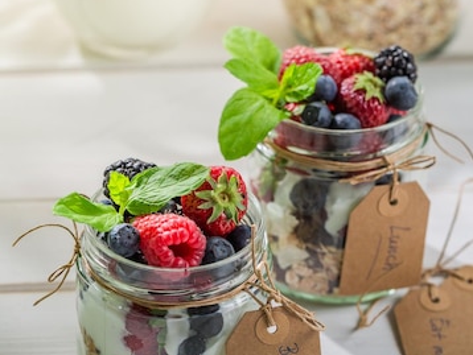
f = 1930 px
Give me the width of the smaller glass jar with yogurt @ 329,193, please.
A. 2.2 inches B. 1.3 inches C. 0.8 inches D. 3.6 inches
D
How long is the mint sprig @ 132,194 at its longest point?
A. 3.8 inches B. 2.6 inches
B
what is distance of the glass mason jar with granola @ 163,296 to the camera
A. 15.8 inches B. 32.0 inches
B
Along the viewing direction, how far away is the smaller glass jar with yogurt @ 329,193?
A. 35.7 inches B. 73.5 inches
A
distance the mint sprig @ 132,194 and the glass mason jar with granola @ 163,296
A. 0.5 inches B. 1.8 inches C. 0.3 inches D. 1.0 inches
B
